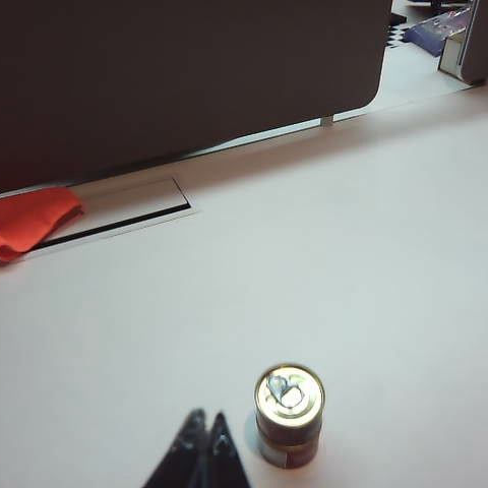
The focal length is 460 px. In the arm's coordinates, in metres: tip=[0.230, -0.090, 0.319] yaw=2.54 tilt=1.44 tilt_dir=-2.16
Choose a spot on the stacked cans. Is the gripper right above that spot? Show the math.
Stacked cans: pixel (288, 415)
Spot straight below the gripper: below the picture
Offset right in the picture ≈ 0.018 m
Offset up in the picture ≈ 0.145 m
Picture right, in the arm's axes = (cos(yaw), sin(yaw)) = (cos(2.54), sin(2.54)) = (-0.824, 0.566)
Picture up, in the arm's axes = (-sin(yaw), cos(yaw)) = (-0.566, -0.824)
Move = offset right × picture right + offset up × picture up = 0.018 × (-0.824, 0.566) + 0.145 × (-0.566, -0.824) = (-0.097, -0.109) m
New position = tip + move = (0.230, -0.090) + (-0.097, -0.109) = (0.133, -0.199) m
Distance to move = √((-0.097)² + (-0.109)²) = 0.146 m
Lined up (within 0.02 m)? 0.146 ≥ 0.02, so no
